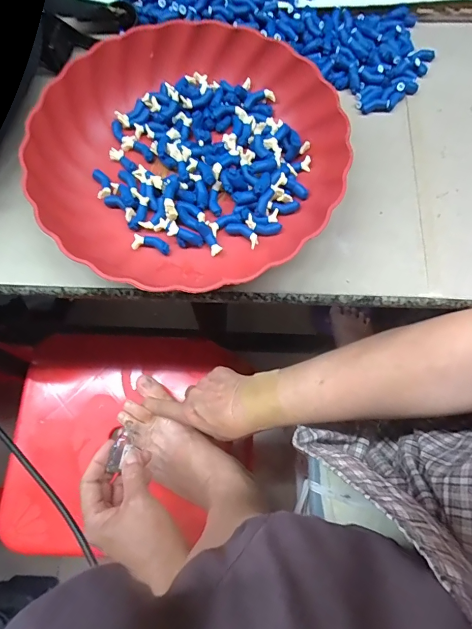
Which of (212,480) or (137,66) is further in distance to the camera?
(212,480)

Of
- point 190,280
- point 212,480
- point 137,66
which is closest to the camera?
point 190,280

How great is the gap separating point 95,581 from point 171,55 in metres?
0.392

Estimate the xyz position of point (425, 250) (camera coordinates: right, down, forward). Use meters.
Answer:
(0.156, -0.053, 0.324)

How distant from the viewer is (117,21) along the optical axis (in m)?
0.397

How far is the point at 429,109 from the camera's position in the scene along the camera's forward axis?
367 mm

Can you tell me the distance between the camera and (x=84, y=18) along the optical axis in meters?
0.404

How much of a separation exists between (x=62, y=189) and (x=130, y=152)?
0.068 m

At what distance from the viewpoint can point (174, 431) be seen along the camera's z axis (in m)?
0.460

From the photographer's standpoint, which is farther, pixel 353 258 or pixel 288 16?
pixel 288 16

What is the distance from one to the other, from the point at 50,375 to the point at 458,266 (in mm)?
506

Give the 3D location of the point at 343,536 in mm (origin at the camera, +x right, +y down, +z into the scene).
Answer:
(58, 119, 210)

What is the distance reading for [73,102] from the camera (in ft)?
1.098

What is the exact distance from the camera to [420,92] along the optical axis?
0.370m

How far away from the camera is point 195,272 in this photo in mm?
317

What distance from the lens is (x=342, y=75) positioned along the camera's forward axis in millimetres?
369

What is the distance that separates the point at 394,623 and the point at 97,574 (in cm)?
10.8

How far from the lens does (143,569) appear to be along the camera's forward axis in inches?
12.21

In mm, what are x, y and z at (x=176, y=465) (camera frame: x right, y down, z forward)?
(-68, 172, 446)

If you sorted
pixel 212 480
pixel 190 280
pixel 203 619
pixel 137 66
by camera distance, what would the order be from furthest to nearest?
pixel 212 480 > pixel 137 66 > pixel 190 280 > pixel 203 619

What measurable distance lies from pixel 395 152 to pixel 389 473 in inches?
11.80

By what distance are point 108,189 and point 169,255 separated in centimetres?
7.9
